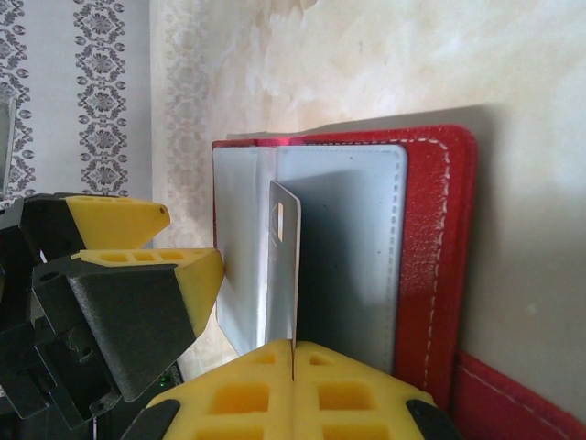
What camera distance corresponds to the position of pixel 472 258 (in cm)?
6.5

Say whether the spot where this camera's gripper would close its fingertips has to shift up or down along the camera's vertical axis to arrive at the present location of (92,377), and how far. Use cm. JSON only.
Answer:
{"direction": "down", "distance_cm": 2.5}

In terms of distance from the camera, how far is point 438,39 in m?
0.070

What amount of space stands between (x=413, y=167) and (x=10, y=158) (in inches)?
25.70

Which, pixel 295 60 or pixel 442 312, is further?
pixel 295 60

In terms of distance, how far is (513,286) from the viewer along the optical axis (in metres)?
0.058

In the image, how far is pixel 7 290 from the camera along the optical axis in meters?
0.160

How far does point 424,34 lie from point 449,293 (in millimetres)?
52

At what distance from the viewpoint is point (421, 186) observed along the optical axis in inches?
2.70

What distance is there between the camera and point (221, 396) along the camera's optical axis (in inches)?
2.74

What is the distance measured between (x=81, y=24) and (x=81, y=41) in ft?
0.084

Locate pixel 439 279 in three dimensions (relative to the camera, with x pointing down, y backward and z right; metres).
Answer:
(0.010, -0.067, 0.027)

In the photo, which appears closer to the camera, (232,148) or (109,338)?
(109,338)

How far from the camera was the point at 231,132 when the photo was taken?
0.192 metres

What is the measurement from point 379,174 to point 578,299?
4.1cm

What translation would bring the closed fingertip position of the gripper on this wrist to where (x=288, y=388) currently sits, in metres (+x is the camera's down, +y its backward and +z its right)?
(-0.004, 0.026, -0.001)

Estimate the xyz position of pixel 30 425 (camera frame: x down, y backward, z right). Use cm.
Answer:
(17.2, -30.4, -22.3)

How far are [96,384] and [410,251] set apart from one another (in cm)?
13.6

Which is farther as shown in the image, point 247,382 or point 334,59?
point 334,59

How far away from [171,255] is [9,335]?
65 mm

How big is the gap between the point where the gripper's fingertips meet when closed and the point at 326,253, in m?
0.030

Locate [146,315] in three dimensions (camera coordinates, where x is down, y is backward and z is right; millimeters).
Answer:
(36, -139, -57)

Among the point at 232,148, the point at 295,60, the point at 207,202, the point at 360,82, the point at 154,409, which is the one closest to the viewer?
the point at 154,409

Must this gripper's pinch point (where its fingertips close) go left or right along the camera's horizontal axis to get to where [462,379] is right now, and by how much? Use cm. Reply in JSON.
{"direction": "right", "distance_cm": 3.1}

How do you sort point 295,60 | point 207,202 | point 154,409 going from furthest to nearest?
point 207,202 > point 295,60 > point 154,409

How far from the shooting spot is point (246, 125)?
16.9 cm

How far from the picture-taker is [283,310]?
109mm
